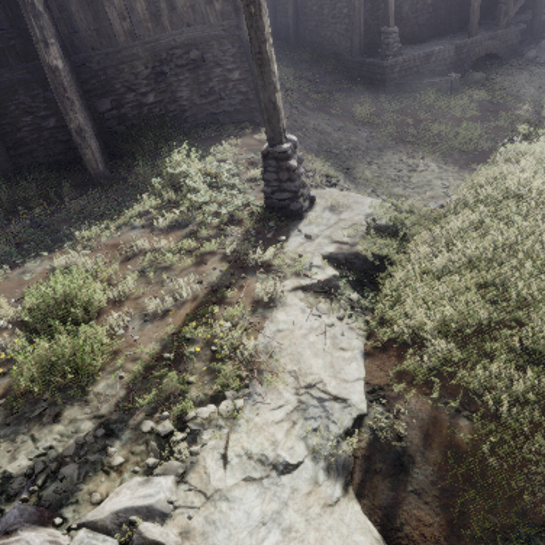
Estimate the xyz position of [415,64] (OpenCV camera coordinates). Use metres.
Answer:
(6.19, -8.98, 19.11)

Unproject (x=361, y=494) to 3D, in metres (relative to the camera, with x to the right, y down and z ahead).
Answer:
(0.88, 2.15, 4.52)

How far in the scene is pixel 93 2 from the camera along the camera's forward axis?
11146mm

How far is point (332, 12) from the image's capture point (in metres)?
20.7

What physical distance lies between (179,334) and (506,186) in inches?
203

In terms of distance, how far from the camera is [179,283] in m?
6.73

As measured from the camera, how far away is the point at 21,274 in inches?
318

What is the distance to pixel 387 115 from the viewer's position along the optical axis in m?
17.4

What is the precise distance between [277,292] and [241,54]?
30.1ft

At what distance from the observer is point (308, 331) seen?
5929 millimetres

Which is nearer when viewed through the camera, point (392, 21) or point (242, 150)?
point (242, 150)

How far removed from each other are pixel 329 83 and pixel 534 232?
16403 millimetres

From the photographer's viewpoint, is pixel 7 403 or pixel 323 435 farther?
pixel 7 403

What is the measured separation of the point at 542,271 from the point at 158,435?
4496 mm

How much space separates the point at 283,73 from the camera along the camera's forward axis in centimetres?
1881

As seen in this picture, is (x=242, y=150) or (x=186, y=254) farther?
(x=242, y=150)

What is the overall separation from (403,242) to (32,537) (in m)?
5.92

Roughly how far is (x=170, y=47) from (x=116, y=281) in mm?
7820

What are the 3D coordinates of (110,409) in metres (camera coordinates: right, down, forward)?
(-1.70, 1.46, 5.25)

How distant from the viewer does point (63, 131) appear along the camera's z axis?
12068mm

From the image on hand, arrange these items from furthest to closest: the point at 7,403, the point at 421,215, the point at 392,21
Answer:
the point at 392,21 → the point at 421,215 → the point at 7,403

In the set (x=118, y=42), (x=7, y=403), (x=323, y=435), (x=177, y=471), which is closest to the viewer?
(x=177, y=471)

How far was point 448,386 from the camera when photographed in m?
4.72
